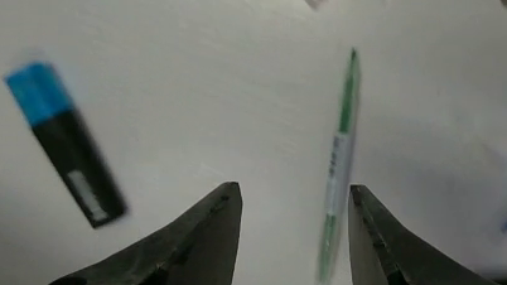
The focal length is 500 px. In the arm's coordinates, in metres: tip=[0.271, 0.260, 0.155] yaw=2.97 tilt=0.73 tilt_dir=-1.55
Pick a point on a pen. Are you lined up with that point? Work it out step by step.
Pen: pixel (343, 139)
Going straight down, the gripper lands at: (341, 130)
Gap right in the picture ~ 0.002 m
Gap up in the picture ~ -0.006 m
Picture right, in the arm's axes = (cos(yaw), sin(yaw)) = (cos(2.97), sin(2.97)) = (-0.985, 0.171)
Picture up, in the arm's axes = (-sin(yaw), cos(yaw)) = (-0.171, -0.985)
Move = gap right * picture right + gap up * picture up = 0.002 * (-0.985, 0.171) + (-0.006) * (-0.171, -0.985) = (-0.001, 0.006) m
New position = tip + move = (0.271, 0.260) + (-0.001, 0.006) = (0.270, 0.266) m
Distance to move = sqrt((-0.001)**2 + 0.006**2) = 0.006 m
Lined up (within 0.02 m)? 0.006 < 0.02, so yes
